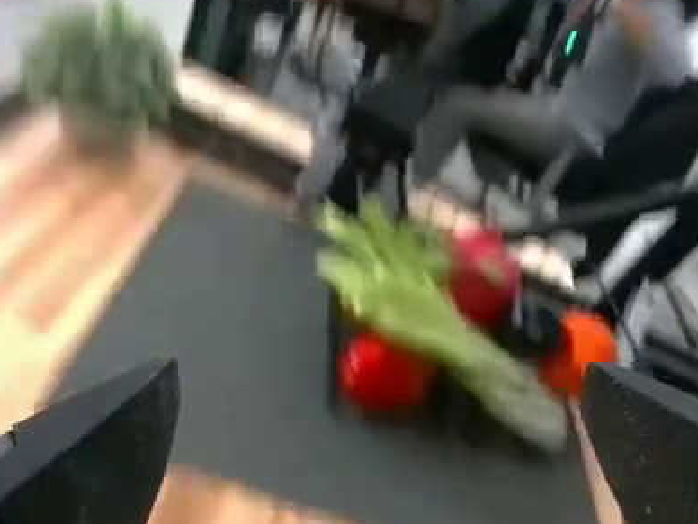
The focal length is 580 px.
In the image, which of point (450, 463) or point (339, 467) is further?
point (450, 463)

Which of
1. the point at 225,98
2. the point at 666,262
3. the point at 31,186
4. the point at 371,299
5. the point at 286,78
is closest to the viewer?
the point at 371,299

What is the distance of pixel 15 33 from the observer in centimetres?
240.7

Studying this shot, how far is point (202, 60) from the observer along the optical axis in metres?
2.000

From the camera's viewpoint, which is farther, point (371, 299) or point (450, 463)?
point (450, 463)

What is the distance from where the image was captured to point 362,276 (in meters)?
0.425

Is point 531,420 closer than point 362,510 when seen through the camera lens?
No

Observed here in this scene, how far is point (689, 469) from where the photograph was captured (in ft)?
0.256

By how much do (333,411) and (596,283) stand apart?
0.421 meters

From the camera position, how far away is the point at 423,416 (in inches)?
21.17

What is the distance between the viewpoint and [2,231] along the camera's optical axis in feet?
1.631

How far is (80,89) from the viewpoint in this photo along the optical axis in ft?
1.812

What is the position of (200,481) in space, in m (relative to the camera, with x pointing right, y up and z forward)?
(-0.106, -0.156, 0.404)

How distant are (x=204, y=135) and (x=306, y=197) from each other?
0.492 feet

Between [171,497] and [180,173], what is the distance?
0.386 metres

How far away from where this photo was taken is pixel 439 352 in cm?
42.8

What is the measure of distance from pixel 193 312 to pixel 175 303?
18 mm

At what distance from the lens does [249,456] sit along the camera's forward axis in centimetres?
43.5

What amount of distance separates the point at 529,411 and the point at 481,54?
30.0 cm

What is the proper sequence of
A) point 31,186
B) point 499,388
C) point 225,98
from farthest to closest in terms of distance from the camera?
1. point 225,98
2. point 31,186
3. point 499,388

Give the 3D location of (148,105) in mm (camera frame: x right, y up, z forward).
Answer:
(-202, 157, 588)

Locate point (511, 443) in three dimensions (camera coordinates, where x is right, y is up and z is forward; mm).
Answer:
(157, -176, 556)

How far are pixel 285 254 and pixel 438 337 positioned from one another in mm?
254
